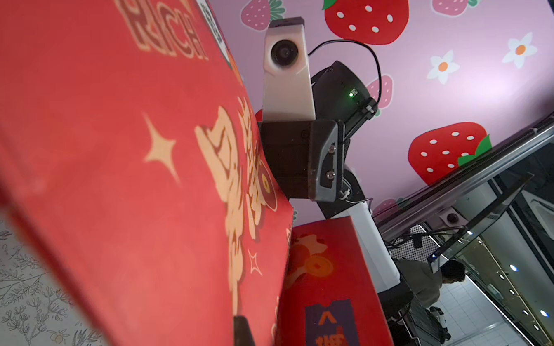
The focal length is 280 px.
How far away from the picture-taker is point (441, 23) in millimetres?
588

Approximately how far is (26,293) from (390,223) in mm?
718

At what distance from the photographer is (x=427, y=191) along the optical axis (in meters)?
0.705

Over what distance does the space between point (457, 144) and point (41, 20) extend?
0.766 m

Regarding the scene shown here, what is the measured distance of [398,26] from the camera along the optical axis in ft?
1.935

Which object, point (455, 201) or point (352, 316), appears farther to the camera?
point (455, 201)

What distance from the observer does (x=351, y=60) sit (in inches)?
24.03

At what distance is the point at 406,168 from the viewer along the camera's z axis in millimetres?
692

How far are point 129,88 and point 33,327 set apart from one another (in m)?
0.470

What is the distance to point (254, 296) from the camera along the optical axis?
10.9cm

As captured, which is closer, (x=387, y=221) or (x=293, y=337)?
(x=293, y=337)

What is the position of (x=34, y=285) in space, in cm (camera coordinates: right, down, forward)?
(-36.1, 15.6, 36.6)

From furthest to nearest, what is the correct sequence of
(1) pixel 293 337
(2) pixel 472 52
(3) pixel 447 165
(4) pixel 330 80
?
(3) pixel 447 165, (2) pixel 472 52, (4) pixel 330 80, (1) pixel 293 337

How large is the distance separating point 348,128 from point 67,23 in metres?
0.305

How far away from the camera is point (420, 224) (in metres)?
0.717

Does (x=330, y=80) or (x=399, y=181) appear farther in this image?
(x=399, y=181)

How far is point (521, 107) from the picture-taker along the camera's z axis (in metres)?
0.643

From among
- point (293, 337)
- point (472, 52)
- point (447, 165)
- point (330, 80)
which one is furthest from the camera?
point (447, 165)

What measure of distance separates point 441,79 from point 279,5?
1.200 ft

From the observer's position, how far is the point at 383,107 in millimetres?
643

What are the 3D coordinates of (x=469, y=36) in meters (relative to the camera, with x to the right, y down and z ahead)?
(0.368, -0.250, 0.595)

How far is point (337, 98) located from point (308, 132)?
90 mm

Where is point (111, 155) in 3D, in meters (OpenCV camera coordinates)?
(-0.030, -0.003, 0.046)
